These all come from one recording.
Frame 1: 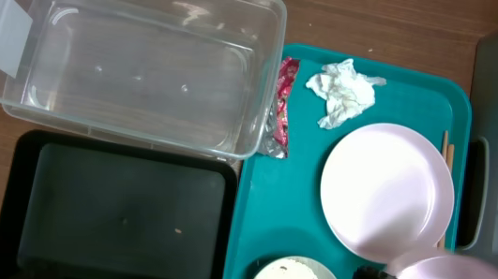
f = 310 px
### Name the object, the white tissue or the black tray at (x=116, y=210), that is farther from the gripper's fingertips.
white tissue

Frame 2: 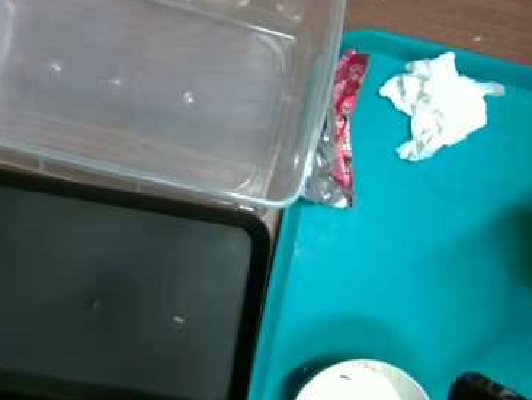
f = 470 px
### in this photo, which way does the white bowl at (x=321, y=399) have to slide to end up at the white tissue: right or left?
right

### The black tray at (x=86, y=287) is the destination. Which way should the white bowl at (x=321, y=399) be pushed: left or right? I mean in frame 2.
left

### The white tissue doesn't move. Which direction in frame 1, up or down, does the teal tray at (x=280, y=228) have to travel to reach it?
up

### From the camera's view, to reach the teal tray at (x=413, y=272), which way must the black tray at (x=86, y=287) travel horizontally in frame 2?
right

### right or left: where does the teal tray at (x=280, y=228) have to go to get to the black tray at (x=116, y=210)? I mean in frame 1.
left

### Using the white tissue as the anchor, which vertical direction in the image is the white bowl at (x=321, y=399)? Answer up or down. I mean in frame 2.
down

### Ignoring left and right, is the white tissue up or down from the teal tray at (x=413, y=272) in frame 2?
up

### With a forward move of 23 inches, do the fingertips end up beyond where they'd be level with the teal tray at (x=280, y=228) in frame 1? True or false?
True.

